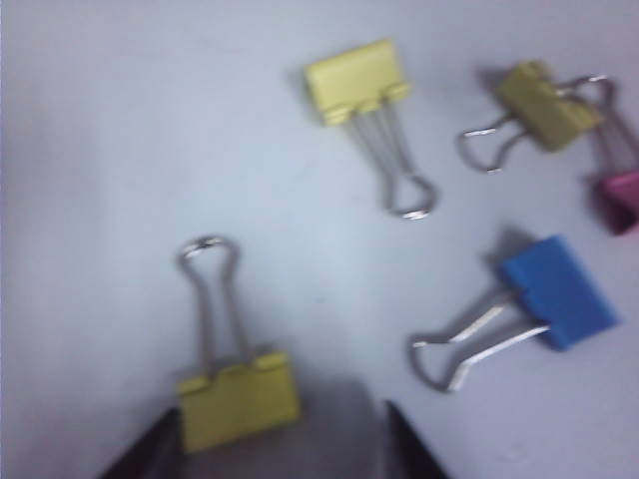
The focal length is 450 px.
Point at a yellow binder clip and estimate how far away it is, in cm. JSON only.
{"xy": [355, 85], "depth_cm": 11.4}
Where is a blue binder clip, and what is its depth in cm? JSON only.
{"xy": [553, 288], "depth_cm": 10.7}
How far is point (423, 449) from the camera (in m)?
0.081
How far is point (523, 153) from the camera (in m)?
0.120
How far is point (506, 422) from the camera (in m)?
0.106
